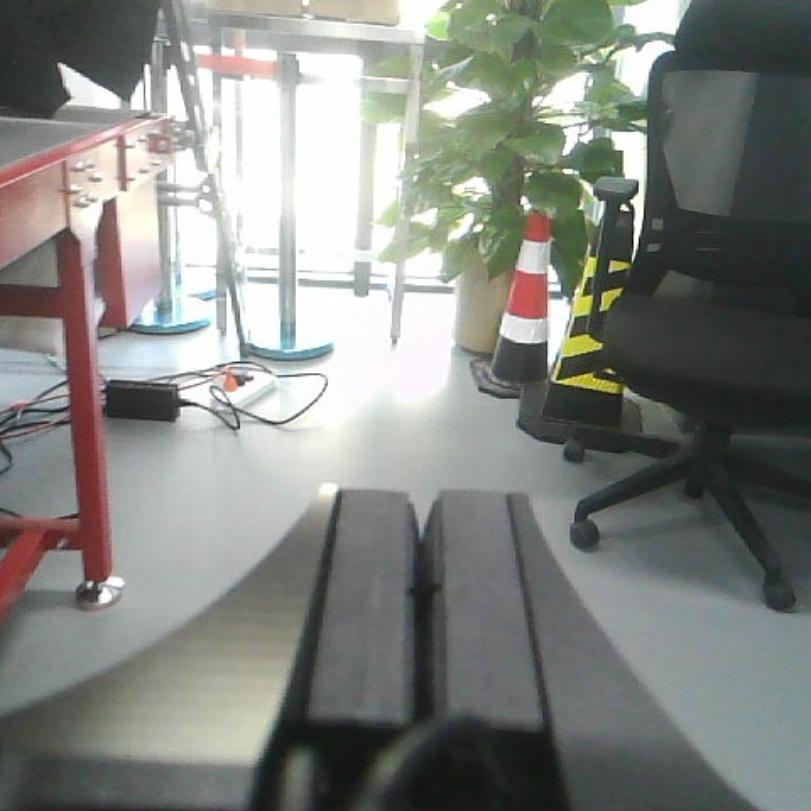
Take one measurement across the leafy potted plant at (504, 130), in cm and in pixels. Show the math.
Real size ~ 59.9 cm
Edges: (422, 112), (621, 158)
Apparent size = sqrt((621 - 422)**2 + (158 - 112)**2) = 204 px
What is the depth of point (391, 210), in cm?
245.5
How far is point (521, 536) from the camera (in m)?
0.104
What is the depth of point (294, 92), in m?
2.278
